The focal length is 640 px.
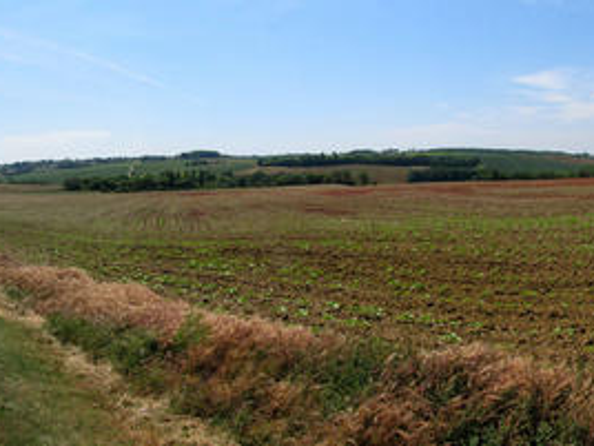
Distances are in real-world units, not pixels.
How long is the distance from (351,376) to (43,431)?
322 centimetres

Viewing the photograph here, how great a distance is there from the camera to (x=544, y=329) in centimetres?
1185

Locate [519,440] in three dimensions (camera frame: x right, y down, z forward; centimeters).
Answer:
(207, 201, 580)

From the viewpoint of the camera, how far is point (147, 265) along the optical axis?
22465mm

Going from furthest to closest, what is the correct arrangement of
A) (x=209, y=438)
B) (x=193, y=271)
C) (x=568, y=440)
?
(x=193, y=271), (x=209, y=438), (x=568, y=440)

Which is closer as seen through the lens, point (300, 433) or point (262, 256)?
point (300, 433)

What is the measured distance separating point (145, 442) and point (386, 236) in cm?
2166

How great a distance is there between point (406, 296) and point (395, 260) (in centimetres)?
551

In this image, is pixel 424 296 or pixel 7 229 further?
pixel 7 229

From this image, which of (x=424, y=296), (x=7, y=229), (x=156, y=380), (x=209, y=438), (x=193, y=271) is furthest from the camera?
(x=7, y=229)

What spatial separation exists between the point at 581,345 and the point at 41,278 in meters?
12.0

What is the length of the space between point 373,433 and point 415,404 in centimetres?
53

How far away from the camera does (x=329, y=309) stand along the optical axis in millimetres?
14225

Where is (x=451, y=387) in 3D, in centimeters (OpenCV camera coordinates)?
(157, 166, 638)

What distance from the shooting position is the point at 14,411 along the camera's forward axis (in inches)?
272

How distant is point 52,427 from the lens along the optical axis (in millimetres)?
6660

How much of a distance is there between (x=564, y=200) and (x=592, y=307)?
3721 centimetres

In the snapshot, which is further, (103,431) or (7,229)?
(7,229)

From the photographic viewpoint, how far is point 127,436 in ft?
22.3

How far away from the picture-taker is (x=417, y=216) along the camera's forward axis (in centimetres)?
3838

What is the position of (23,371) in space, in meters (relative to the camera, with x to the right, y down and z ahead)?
(-3.56, 1.95, 8.68)

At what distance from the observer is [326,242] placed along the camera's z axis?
86.3 feet

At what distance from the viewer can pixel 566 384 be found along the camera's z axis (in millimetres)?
6347
